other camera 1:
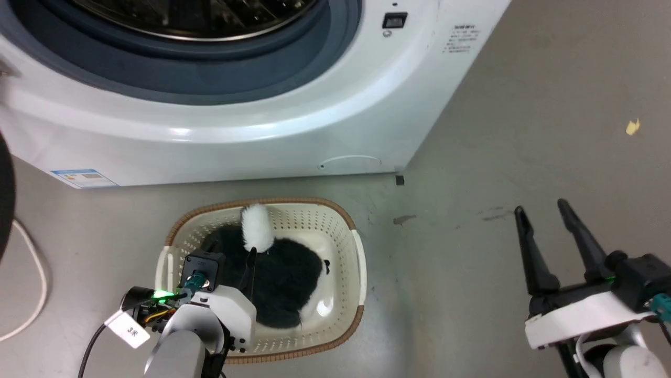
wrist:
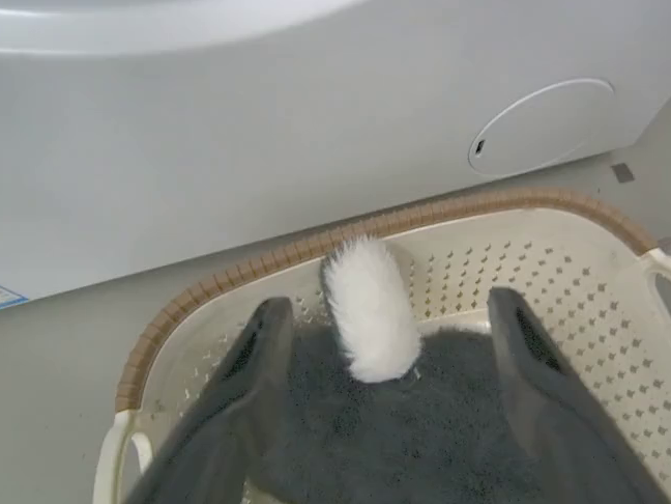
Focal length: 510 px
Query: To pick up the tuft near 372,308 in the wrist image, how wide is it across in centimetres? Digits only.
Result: 4.5
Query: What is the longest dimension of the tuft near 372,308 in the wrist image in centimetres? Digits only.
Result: 8.3
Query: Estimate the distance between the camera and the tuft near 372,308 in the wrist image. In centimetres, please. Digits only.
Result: 27.7
